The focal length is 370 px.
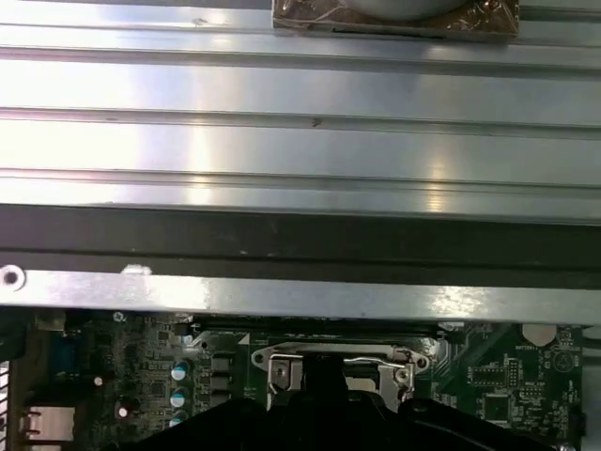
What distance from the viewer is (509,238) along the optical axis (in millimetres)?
69

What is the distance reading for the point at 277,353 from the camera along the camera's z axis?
21.3 cm

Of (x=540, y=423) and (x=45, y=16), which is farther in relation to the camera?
(x=45, y=16)

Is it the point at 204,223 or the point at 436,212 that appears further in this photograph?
the point at 436,212

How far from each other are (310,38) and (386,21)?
5.0 cm

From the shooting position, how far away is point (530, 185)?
9.72 inches

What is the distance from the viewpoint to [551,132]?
24.8 centimetres

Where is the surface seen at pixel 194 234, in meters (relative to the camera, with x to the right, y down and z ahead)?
(-0.019, 0.001, 0.067)

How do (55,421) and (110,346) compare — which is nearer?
(55,421)

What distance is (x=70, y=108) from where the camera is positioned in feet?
0.789

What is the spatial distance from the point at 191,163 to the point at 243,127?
4.2 centimetres

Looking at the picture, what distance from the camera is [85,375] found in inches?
8.36

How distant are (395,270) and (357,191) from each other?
0.181 metres

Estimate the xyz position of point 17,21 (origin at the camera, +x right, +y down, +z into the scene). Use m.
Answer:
(-0.182, -0.135, 0.240)

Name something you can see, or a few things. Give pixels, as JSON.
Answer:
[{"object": "cover", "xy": [364, 383]}]

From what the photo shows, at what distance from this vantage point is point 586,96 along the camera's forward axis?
24.6 centimetres

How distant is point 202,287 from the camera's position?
68 mm

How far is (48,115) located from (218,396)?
0.208 metres
